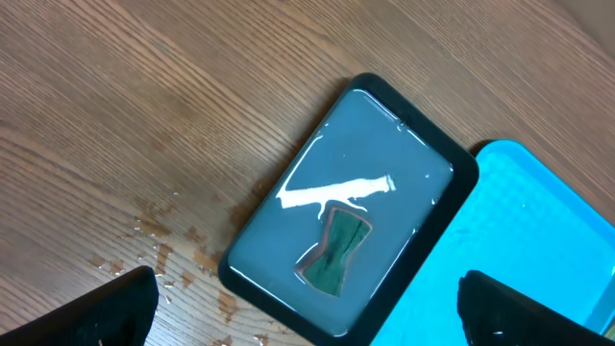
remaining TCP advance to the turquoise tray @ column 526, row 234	27 centimeters.
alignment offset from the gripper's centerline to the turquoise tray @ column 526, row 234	Right: 29 centimeters; down: 18 centimeters.
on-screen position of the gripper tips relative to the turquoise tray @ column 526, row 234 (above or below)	Below.
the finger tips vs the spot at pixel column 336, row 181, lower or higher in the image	Lower.
